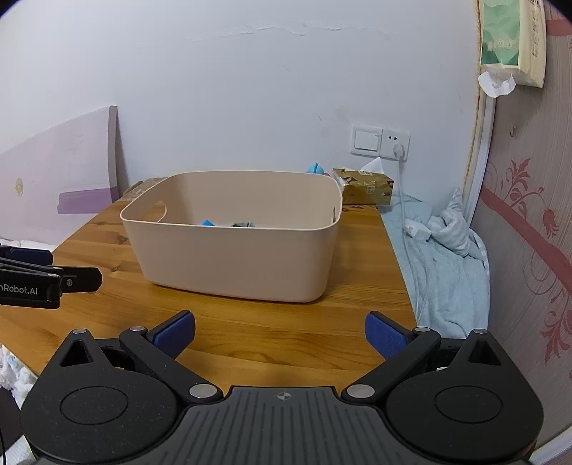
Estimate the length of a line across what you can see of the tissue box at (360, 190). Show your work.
Physical span ≈ 8.0 cm
Edge pixels: (359, 205), (363, 172)
Span in pixels = √((363 - 359)² + (205 - 172)²) = 33 px
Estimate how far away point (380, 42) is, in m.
0.525
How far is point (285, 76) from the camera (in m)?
0.623
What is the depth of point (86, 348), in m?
0.066
